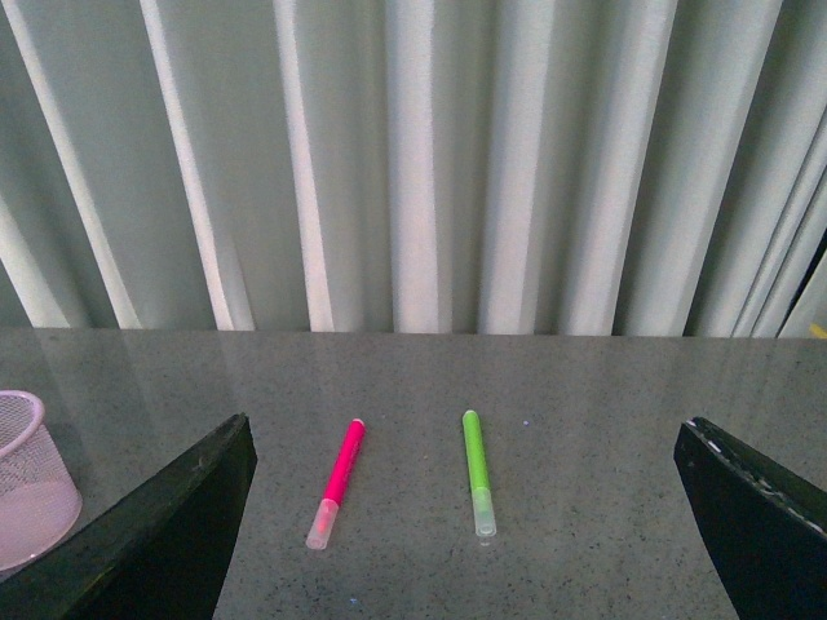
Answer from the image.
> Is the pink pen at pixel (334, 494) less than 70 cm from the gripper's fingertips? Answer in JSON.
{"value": true}
